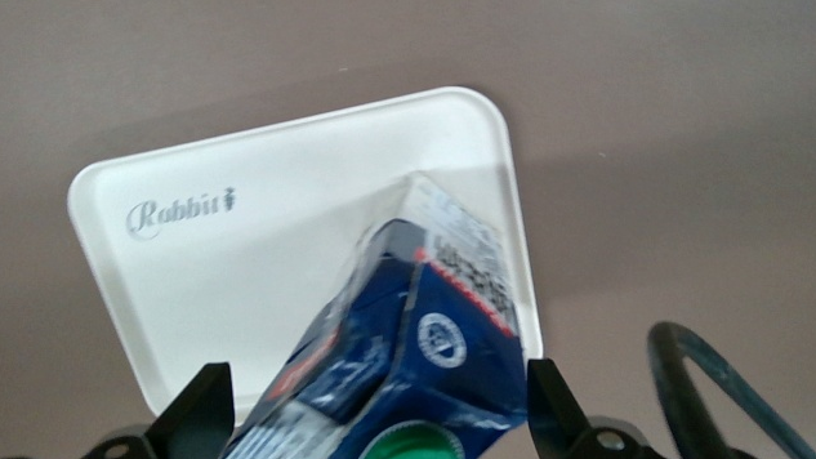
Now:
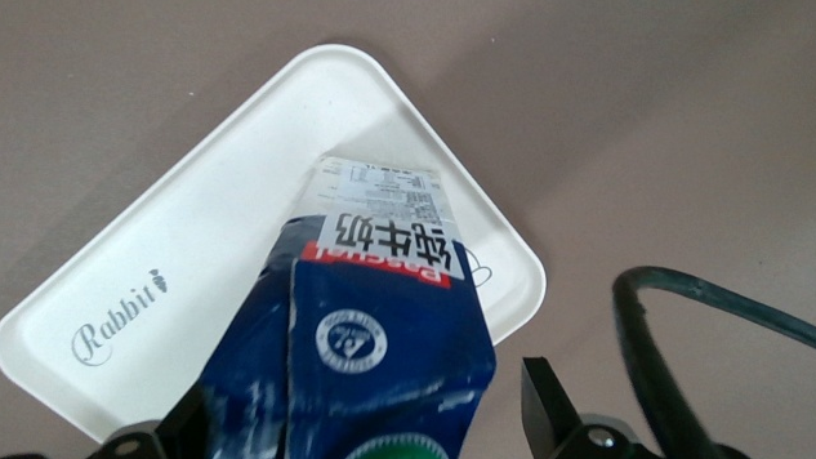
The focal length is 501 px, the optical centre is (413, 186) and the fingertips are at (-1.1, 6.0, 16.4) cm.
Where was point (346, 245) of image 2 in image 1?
[443, 264]
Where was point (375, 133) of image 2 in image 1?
[468, 176]
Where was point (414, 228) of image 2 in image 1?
[487, 275]
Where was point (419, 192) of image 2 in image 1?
[487, 245]
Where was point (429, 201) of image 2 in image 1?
[494, 257]
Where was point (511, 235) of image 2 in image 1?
[531, 313]
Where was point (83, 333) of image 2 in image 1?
[144, 207]
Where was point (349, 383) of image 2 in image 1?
[431, 370]
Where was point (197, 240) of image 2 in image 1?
[279, 183]
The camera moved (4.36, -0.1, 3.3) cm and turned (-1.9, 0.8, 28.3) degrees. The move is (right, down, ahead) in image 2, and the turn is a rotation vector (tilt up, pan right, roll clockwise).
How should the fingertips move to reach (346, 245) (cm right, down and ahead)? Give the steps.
In image 1: (443, 264)
Lens distortion: small
Without the rotation = (443, 264) rotated by (1.9, -0.8, -28.3) degrees = (465, 226)
Shift in x = 465 - 346 = 119 px
Pixels from centre = 465 - 413 = 52 px
Depth = (focal length × move right - pixels from centre × move ahead) / shift = (501 × 4.36 - 52 × 3.3) / 119 = (2184.36 - 171.6) / 119 = 2012.76 / 119 = 16.9 cm
Right of the camera = (x - centre x) × depth / focal length = (346 - 413) × 16.9 / 501 = -2.3 cm
Down from the camera = (y - centre y) × depth / focal length = (245 - 186) × 16.9 / 501 = 2.0 cm
From the fingertips = (right, down, depth) - fingertips = (-2.3, 2.0, 16.9) - (-1.1, 6.0, 16.4) = (-1.2, -4.0, 0.5) cm
Would the fingertips close on that exact spot? no
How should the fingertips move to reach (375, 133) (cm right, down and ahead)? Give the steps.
In image 1: (468, 176)
Lens distortion: small
Without the rotation = (468, 176) rotated by (1.9, -0.8, -28.3) degrees = (446, 137)
Shift in x = 446 - 375 = 71 px
Pixels from centre = 446 - 413 = 33 px
Depth = (focal length × move right - pixels from centre × move ahead) / shift = (501 × 4.36 - 33 × 3.3) / 71 = (2184.36 - 108.9) / 71 = 2075.46 / 71 = 29.2 cm
Right of the camera = (x - centre x) × depth / focal length = (375 - 413) × 29.2 / 501 = -2.2 cm
Down from the camera = (y - centre y) × depth / focal length = (133 - 186) × 29.2 / 501 = -3.1 cm
From the fingertips = (right, down, depth) - fingertips = (-2.2, -3.1, 29.2) - (-1.1, 6.0, 16.4) = (-1.1, -9.1, 12.8) cm
Would the fingertips close on that exact spot? no
